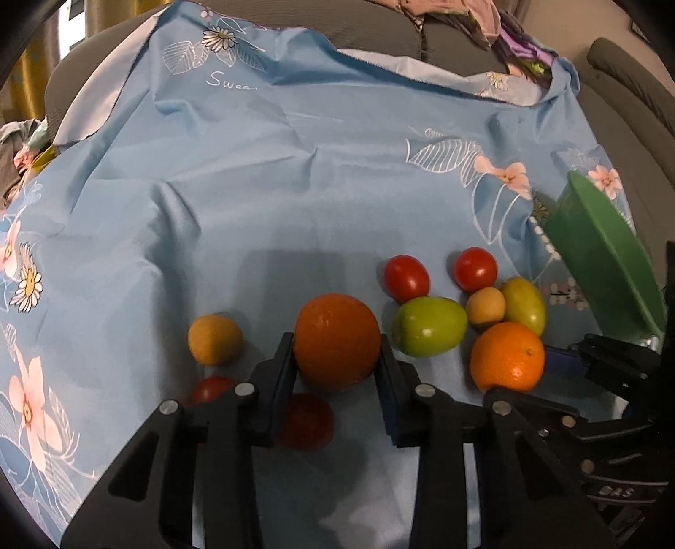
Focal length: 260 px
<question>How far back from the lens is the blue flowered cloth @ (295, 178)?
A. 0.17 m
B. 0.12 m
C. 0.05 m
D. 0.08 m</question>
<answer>A.</answer>
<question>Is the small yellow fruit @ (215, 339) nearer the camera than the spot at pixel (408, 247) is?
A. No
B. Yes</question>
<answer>B.</answer>
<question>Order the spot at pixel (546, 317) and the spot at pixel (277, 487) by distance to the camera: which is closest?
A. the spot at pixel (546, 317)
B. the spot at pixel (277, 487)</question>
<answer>B.</answer>
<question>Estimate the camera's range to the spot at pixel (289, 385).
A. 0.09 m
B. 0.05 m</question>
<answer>A.</answer>
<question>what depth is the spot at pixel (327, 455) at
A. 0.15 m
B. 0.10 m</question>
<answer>B.</answer>
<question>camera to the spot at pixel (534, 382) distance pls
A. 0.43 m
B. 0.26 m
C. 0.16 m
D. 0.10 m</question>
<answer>D.</answer>
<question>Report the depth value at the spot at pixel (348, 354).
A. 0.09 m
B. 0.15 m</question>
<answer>A.</answer>
